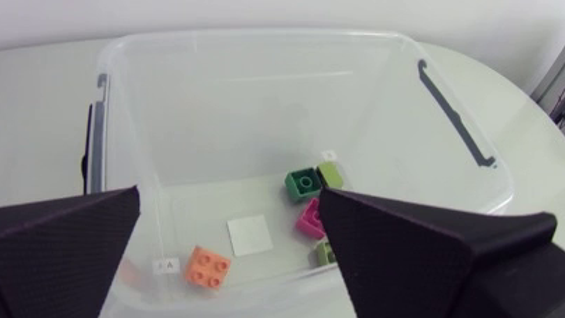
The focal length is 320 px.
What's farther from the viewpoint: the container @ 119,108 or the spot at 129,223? The container @ 119,108.
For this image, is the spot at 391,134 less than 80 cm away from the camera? Yes.
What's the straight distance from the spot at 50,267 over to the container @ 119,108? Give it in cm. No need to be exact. About 17 cm.
